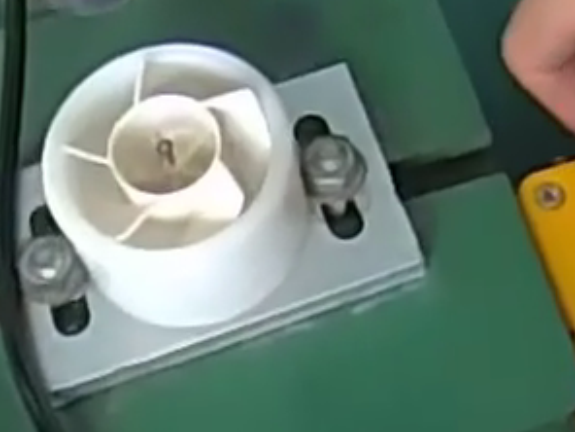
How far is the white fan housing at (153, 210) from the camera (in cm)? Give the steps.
Edge pixels: (173, 42), (173, 327)
True span ≈ 6.7 cm
Apparent span = 327 - 42 = 285 px
Focal length ≈ 1340 px
Distance = focal length * true span / apparent span = 1340 * 6.7 / 285 = 31.5 cm
